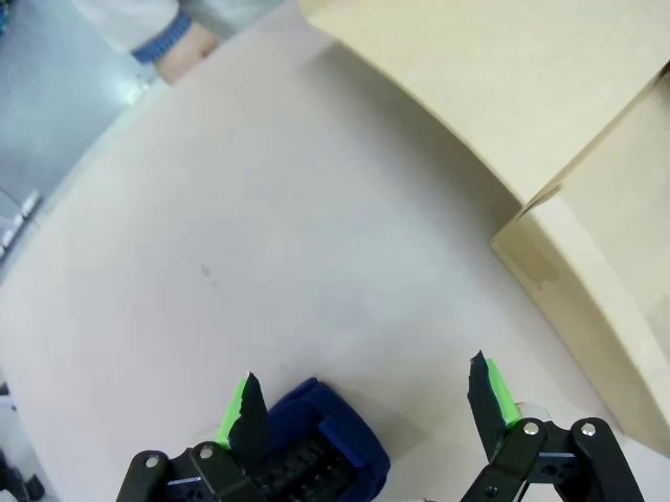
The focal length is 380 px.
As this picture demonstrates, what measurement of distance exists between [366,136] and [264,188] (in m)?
0.09

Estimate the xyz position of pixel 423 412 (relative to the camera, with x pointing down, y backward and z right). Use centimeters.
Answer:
(10.4, -23.3, 5.8)

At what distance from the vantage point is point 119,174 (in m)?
0.30

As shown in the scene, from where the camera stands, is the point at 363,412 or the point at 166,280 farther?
the point at 166,280

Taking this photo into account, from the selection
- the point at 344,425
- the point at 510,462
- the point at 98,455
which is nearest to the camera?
the point at 510,462

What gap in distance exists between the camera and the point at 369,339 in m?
0.25

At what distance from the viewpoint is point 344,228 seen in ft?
0.85

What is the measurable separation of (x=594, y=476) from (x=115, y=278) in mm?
336

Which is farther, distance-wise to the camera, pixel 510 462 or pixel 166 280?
pixel 166 280

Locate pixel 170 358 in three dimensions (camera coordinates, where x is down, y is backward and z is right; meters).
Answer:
(0.079, -0.268, -0.129)

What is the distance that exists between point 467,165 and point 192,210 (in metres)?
0.21

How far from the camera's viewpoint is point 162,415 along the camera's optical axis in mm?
263

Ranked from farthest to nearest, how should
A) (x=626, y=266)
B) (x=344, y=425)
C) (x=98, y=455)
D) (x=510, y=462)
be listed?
(x=98, y=455) → (x=626, y=266) → (x=344, y=425) → (x=510, y=462)

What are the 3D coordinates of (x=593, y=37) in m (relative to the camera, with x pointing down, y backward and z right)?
(-0.136, -0.167, 0.159)

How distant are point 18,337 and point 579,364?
1.719 feet

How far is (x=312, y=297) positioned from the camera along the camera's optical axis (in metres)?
0.26

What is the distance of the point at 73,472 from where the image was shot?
270 millimetres

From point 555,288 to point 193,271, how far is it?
24.6 centimetres

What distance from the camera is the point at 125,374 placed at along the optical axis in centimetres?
27.3

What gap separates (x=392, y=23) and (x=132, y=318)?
0.29 meters

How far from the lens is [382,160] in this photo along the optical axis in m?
0.26

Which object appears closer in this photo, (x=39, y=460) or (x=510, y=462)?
(x=510, y=462)

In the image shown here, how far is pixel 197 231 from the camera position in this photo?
27.9cm
